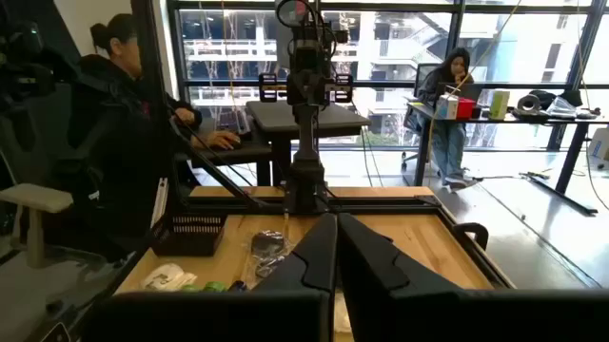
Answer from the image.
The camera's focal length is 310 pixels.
Estimate the distance from the camera to point (550, 197). Reply in plain English.
It's about 277.6 cm away.
How far apart, point to point, are point (451, 268) and point (236, 156)? Reply in plain English.
Just about 78.7 cm.
If I'm looking through this camera, how far away is point (457, 111)? Reply in plain English.
223.7 cm.
Guess how far point (572, 131) is from the lens. Reply in plain English.
345.3 cm from the camera.
